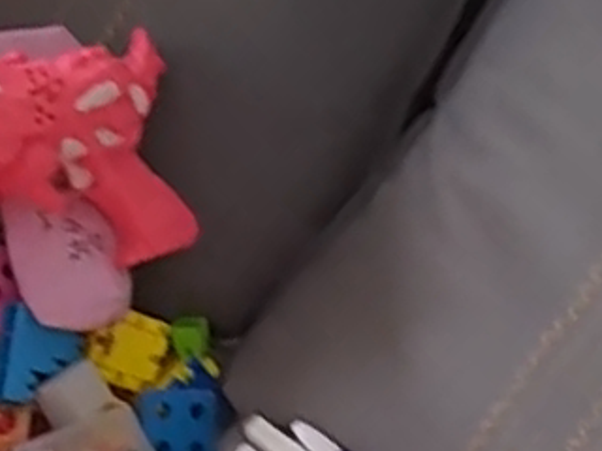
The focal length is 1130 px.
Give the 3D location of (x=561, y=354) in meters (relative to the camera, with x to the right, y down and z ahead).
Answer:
(0.135, 0.067, 0.599)

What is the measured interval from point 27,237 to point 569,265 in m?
0.31

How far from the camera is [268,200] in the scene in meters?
0.77

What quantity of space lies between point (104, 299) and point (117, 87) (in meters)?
0.13

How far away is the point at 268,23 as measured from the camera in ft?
2.57

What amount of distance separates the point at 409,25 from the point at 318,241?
16.4cm

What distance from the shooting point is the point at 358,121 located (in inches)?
30.72

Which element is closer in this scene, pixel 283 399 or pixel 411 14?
pixel 283 399

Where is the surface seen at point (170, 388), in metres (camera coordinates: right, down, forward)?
(-0.082, 0.103, 0.703)

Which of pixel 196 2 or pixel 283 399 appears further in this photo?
pixel 196 2

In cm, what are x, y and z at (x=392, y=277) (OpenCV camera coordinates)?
(5.3, 3.0, 66.6)

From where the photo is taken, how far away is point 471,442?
1.986 feet

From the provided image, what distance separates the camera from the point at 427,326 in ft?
2.11

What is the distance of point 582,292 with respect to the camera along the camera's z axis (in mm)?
611

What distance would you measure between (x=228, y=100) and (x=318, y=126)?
6.5 cm

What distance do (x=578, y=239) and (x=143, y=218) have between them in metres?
0.25

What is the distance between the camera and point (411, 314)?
0.65 meters

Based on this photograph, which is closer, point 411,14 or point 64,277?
point 64,277

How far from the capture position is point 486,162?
67.3cm

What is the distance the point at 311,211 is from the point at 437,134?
0.11 m

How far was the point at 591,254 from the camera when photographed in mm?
618
